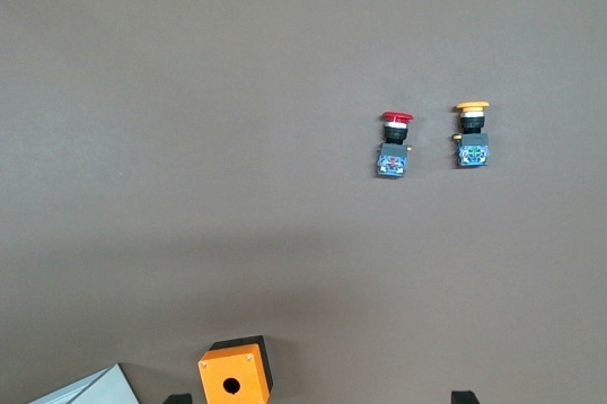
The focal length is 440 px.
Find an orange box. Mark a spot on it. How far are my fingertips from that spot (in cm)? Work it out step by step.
Where the fingertips would meet: pixel (322, 400), depth ≈ 16.4 cm
Orange box: pixel (234, 369), depth ≈ 54.7 cm
Ahead = object depth - fingertip depth = 54.7 - 16.4 = 38.3 cm
Right of the fingertips ≈ -13.6 cm
Down from the fingertips ≈ 10.2 cm
Distance = √(ahead² + right² + down²) = √(38.3² + (-13.6)² + 10.2²) = 41.9 cm
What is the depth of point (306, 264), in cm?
58.8
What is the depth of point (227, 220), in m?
0.579
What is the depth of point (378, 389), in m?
0.616
